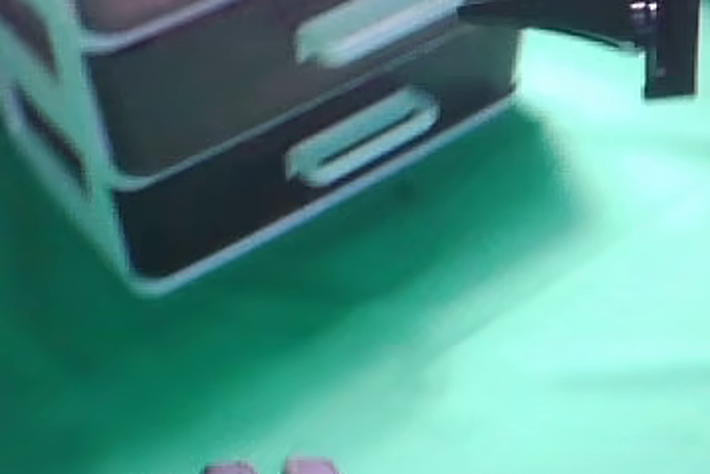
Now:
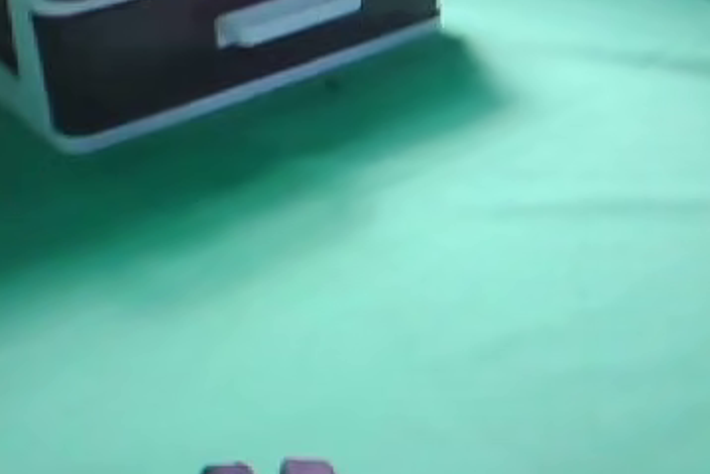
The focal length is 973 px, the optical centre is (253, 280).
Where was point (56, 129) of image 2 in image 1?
[133, 271]
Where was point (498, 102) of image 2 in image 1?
[576, 215]
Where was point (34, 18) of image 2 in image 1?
[111, 190]
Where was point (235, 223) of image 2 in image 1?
[310, 390]
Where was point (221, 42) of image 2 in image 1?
[291, 173]
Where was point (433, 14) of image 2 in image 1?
[511, 90]
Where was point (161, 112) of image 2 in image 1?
[234, 239]
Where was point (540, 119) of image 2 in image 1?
[619, 242]
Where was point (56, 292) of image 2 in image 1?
out of view
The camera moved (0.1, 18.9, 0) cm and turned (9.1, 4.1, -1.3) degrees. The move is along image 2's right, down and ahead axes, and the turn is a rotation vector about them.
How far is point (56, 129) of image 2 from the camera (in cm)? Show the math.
In image 1: (133, 271)
Lens distortion: small
Without the rotation = (133, 271) rotated by (-9.1, -4.1, 1.3) degrees = (58, 424)
Shift in y = 424 - 129 = 295 px
Pixels from centre = 424 - 280 = 144 px
Depth = (focal length * move down - pixels from centre * move ahead) / shift = (973 * 18.9 - 144 * 0) / 295 = (18389.7 - 0) / 295 = 18389.7 / 295 = 62.3 cm
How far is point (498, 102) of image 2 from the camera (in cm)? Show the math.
In image 1: (576, 215)
Lens distortion: small
Without the rotation = (576, 215) rotated by (-9.1, -4.1, 1.3) degrees = (501, 376)
Shift in y = 376 - 102 = 274 px
Pixels from centre = 376 - 280 = 96 px
Depth = (focal length * move down - pixels from centre * move ahead) / shift = (973 * 18.9 - 96 * 0) / 274 = (18389.7 - 0) / 274 = 18389.7 / 274 = 67.1 cm
